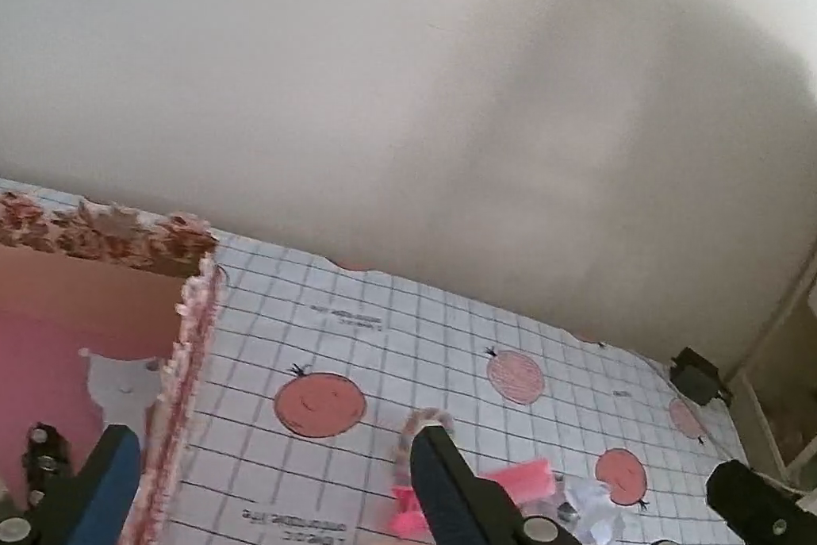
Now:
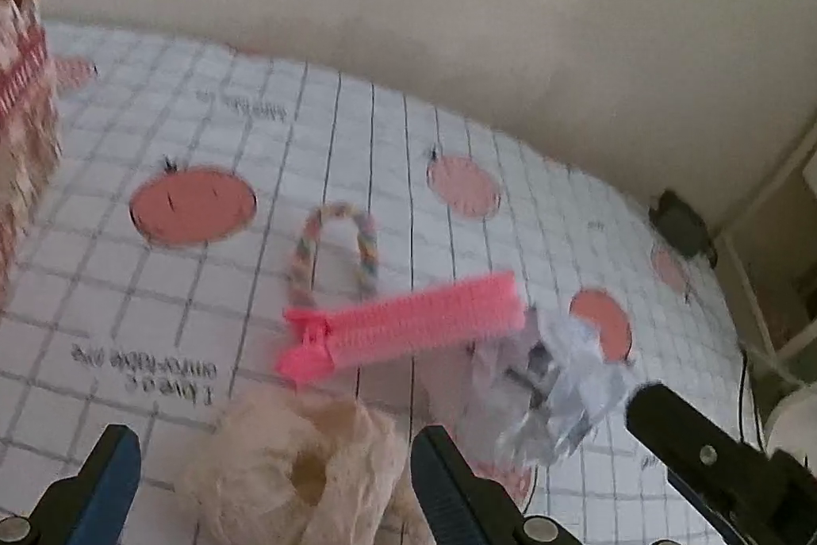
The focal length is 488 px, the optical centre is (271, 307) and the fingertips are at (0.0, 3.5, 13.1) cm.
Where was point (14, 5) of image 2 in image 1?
[209, 254]
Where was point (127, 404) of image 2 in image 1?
out of view
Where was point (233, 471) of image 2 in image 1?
out of view
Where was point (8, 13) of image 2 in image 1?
[207, 262]
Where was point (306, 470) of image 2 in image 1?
out of view
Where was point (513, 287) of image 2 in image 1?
[550, 463]
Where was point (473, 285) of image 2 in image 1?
[521, 467]
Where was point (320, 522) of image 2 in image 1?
out of view
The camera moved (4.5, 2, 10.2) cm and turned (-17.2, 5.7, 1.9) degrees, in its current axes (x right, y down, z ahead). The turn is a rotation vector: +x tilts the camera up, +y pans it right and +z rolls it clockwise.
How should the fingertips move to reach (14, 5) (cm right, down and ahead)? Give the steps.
In image 1: (209, 254)
Lens distortion: too large to triangulate
Estimated depth ≈ 16.1 cm
Right of the camera ≈ -11.2 cm
Down from the camera ≈ -13.2 cm
From the fingertips = (right, down, depth) - fingertips = (-11.2, -13.2, 16.1) - (0.0, 3.5, 13.1) = (-11.2, -16.7, 3.0) cm
If I closed now, would that point be between the fingertips? no
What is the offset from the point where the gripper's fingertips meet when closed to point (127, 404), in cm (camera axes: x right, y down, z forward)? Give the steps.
In image 1: out of view, so can't triangulate
Estimated depth ≈ 20.1 cm
Right of the camera ≈ -6.2 cm
Down from the camera ≈ 4.2 cm
From the fingertips = (right, down, depth) - fingertips = (-6.2, 4.2, 20.1) - (0.0, 3.5, 13.1) = (-6.2, 0.7, 7.0) cm
If I closed now, would that point be between the fingertips? no
